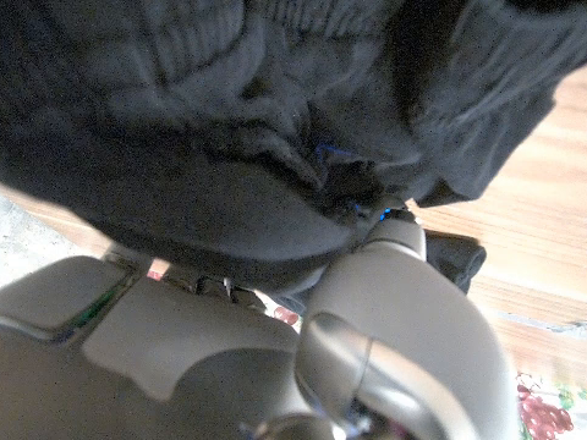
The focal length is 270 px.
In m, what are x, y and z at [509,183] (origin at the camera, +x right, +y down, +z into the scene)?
(0.100, -0.016, 0.144)

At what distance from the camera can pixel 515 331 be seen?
1.118 feet

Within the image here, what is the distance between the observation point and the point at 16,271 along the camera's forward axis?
13.48 inches

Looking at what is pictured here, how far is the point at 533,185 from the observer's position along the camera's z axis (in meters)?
0.14

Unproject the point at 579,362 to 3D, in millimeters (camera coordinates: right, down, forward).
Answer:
(360, 170, 398)

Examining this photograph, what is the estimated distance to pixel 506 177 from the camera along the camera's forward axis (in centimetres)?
14.1

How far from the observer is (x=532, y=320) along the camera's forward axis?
0.30 metres

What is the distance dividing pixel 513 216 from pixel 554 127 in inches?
2.40

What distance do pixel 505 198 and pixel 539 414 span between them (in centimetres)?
58.1

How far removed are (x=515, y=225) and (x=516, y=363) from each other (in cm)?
44.0

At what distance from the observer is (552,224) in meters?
0.17

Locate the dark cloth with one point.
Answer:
[179, 111]

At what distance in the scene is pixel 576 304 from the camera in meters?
0.25

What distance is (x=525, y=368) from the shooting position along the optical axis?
503 mm
